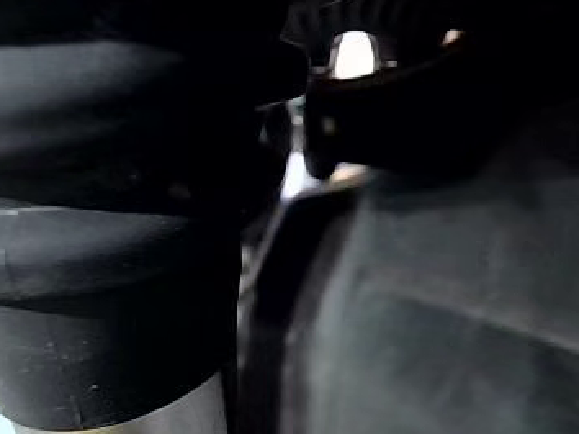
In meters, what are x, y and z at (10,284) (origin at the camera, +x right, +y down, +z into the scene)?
(-0.030, 0.007, 0.056)

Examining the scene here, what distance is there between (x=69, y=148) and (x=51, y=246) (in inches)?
0.46

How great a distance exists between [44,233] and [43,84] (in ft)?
0.055

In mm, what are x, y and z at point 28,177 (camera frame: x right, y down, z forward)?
(-28, -4, 55)

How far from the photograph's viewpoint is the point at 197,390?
71mm

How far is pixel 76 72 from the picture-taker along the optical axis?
4.8 centimetres

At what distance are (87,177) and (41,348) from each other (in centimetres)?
2.3

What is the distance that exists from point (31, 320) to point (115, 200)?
0.059 ft

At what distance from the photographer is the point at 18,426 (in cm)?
7.0

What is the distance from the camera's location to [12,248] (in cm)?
5.6

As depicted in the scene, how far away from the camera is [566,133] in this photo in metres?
0.107

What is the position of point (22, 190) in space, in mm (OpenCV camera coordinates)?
(-29, -3, 56)

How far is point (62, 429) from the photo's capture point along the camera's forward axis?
67 mm

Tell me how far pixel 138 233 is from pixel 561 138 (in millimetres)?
95

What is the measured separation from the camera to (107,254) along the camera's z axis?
5.8 centimetres

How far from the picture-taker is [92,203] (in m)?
0.058

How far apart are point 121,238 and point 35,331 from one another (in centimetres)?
1.6

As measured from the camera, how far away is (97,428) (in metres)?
0.066
